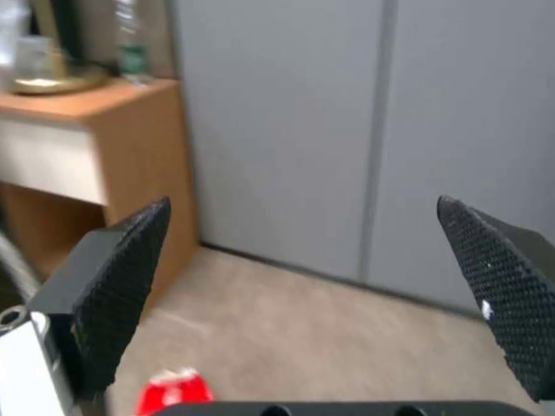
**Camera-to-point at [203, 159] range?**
959 millimetres

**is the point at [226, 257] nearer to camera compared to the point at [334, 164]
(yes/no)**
no

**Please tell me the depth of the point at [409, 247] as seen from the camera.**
840 millimetres

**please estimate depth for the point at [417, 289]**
877 millimetres

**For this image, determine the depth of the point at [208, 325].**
829 millimetres

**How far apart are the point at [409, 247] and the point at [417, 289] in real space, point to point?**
109 millimetres

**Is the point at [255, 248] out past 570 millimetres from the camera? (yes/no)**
yes

